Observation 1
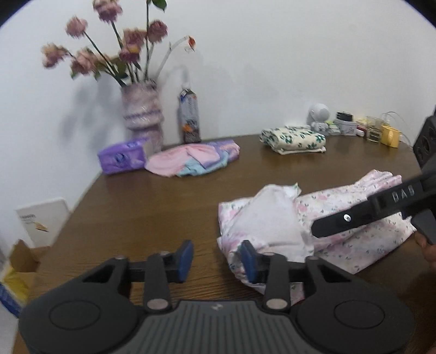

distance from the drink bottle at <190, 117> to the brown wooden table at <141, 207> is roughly 0.401 meters
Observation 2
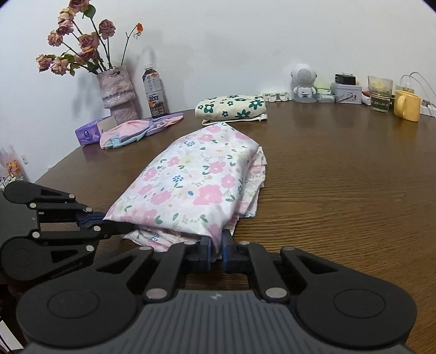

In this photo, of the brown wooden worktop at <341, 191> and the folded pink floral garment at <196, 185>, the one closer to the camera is the folded pink floral garment.
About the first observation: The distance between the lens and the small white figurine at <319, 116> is 0.708 meters.
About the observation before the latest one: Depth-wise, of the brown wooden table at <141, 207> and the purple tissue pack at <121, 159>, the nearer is the brown wooden table.
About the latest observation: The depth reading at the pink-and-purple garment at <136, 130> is 0.529 meters.
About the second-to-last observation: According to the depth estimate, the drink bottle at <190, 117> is 0.636 meters from the camera.
